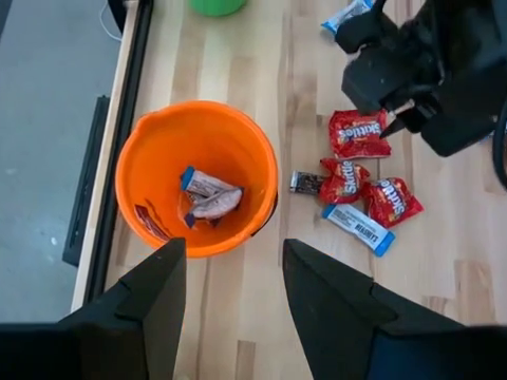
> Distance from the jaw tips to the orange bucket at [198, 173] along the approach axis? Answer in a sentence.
The along-axis distance from the fingertips to the orange bucket at [198, 173] works out to 33.0 cm.
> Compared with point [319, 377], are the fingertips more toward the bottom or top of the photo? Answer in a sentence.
The fingertips are closer to the top edge than point [319, 377].
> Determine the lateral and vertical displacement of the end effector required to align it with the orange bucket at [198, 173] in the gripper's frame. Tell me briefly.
It's 2.0 cm to the left and 7.2 cm down.
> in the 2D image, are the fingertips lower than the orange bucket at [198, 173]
Yes.
